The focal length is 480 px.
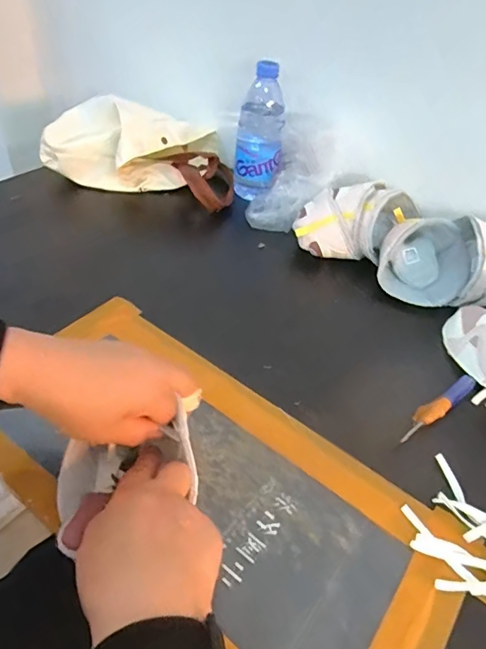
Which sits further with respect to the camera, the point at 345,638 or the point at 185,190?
the point at 185,190

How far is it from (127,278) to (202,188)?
0.183 metres

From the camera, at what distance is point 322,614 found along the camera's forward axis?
333 millimetres

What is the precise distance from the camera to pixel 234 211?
29.21 inches

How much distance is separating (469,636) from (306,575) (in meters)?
0.118

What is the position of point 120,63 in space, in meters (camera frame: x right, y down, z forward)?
(-0.406, -0.865, 1.585)

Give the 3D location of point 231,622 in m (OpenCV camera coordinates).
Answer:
(-0.008, 0.203, 0.326)

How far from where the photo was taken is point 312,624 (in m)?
0.329

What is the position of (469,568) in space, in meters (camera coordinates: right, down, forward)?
(0.170, 0.183, 0.360)

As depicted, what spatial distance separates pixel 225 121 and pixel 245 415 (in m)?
0.583

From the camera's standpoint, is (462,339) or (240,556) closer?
(240,556)

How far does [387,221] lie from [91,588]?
586 mm

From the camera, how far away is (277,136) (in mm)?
722

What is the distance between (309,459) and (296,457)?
12 mm

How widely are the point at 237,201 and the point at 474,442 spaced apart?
19.16 inches

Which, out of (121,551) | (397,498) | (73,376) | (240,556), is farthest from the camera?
(397,498)

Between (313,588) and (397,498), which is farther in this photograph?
(397,498)

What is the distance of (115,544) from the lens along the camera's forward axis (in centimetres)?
28.5

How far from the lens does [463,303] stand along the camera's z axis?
594 mm

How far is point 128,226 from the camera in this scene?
0.727m

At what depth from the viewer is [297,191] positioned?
0.700 metres

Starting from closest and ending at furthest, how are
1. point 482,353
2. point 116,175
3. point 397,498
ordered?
1. point 397,498
2. point 482,353
3. point 116,175

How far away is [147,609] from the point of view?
0.793 ft
